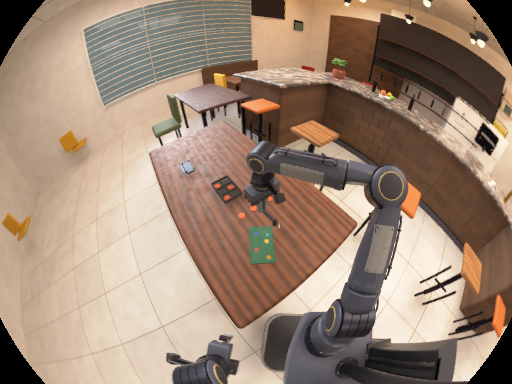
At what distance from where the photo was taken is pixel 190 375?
0.420 ft

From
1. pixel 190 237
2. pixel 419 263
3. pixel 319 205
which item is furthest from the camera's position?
pixel 419 263

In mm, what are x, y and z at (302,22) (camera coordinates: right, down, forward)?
(1800, -6561, 4149)

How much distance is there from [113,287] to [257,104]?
282.0cm

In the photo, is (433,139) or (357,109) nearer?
(433,139)

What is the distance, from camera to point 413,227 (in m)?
1.624

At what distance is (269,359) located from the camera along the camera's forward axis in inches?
30.38

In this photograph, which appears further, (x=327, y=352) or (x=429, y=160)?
(x=429, y=160)

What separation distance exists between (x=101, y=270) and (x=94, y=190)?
1.722 meters

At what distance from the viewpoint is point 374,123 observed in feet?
6.697

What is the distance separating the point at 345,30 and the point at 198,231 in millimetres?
7378

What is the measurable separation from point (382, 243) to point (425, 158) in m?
2.543

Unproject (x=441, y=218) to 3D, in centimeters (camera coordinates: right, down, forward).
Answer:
(290.2, 41.5, 152.6)

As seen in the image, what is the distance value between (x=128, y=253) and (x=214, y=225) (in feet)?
4.905

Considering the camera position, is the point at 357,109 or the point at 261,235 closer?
the point at 261,235

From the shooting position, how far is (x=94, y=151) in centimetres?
315.5

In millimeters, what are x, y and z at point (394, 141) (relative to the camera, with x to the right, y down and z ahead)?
(2053, -749, 1888)

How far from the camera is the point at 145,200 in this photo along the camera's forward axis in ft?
6.643

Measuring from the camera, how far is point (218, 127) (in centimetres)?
159.7

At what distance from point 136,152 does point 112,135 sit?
1827 mm

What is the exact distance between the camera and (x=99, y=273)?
128.5 centimetres

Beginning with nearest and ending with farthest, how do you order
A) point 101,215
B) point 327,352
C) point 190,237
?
point 327,352 → point 190,237 → point 101,215

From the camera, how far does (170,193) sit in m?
1.039
